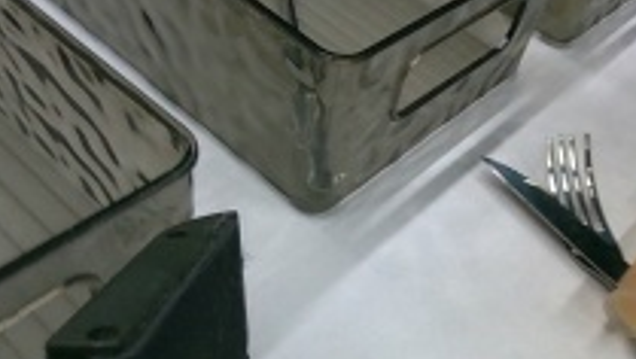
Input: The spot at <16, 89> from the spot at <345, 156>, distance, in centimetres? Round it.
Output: 11 cm
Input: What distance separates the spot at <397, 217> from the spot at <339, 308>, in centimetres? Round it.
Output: 5 cm
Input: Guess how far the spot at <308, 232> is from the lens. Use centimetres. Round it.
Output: 25 cm
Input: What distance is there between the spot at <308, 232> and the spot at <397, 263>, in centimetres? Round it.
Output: 3 cm
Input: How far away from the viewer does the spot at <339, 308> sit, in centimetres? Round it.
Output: 23 cm
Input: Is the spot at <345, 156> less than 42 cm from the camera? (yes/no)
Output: yes
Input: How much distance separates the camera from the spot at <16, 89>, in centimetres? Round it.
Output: 24 cm
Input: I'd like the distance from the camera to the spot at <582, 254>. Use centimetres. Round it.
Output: 25 cm
